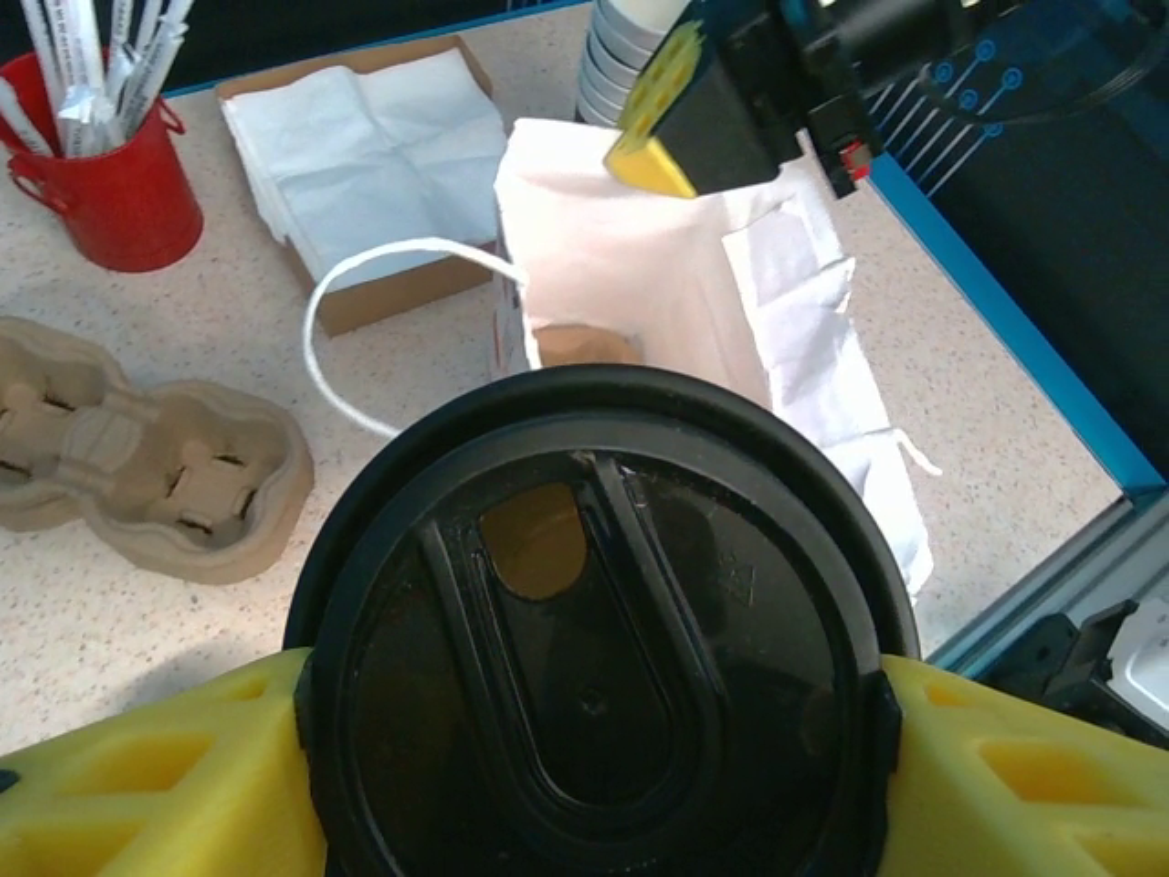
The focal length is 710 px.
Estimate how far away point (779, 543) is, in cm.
8.8
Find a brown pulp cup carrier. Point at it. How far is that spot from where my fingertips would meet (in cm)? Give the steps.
Where the fingertips would meet: pixel (594, 698), depth ≈ 9.3 cm
Brown pulp cup carrier: pixel (189, 474), depth ≈ 43.4 cm
Forward = object depth - fingertip depth = 43.4 - 9.3 = 34.1 cm
Right of the fingertips ≈ -24.4 cm
Down from the fingertips ≈ -1.2 cm
Straight-line distance = sqrt(forward^2 + right^2 + down^2) = sqrt(34.1^2 + (-24.4)^2 + (-1.2)^2) = 41.9 cm
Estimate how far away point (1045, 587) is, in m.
0.584
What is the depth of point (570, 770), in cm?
8.8
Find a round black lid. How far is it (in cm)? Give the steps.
Pixel: (598, 607)
Edges: (289, 623), (910, 619)
Apparent size = sqrt((910 - 289)^2 + (623 - 619)^2) = 621 px
Actual size ≈ 8.1 cm
Distance = focal length * actual size / apparent size = 710 * 8.1 / 621 = 9.3 cm
